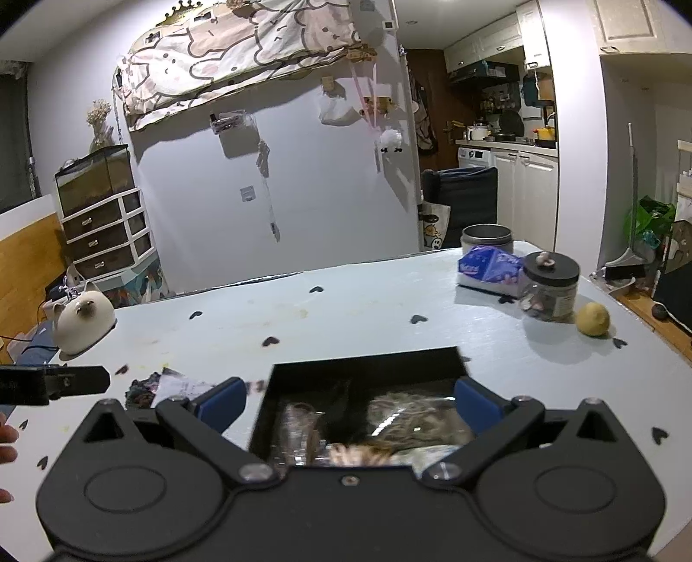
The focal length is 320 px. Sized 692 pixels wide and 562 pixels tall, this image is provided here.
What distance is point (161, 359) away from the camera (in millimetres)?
477

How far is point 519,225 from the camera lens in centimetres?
219.0

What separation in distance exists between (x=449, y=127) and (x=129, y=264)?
120.75 inches

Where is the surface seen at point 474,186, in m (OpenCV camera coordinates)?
(0.531, -0.497, 1.284)

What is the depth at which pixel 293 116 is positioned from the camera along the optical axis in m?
1.045

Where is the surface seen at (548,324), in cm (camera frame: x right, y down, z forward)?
(29.5, 3.8, 42.3)

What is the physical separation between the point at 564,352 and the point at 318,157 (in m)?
1.069

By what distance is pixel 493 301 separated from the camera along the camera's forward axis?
19.75 inches

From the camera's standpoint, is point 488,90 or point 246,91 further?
point 488,90

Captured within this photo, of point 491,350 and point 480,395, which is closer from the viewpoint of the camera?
point 480,395

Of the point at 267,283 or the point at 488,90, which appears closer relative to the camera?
the point at 267,283

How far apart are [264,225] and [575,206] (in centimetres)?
167.8

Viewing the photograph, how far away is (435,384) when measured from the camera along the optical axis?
1.097 feet

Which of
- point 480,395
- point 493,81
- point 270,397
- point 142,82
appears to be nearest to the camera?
point 480,395

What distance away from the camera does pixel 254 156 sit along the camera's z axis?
1102 mm

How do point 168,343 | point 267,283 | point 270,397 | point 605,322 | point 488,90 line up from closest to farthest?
point 270,397, point 605,322, point 168,343, point 267,283, point 488,90

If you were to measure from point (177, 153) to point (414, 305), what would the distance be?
111.6cm

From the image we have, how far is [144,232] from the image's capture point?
3.616 feet

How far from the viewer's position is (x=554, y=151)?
153.2 cm

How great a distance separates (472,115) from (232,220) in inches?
113.13

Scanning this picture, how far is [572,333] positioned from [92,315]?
0.912 m

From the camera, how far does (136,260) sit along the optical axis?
3.377 feet

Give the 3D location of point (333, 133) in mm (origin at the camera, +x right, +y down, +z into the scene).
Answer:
(-74, -626, 1093)
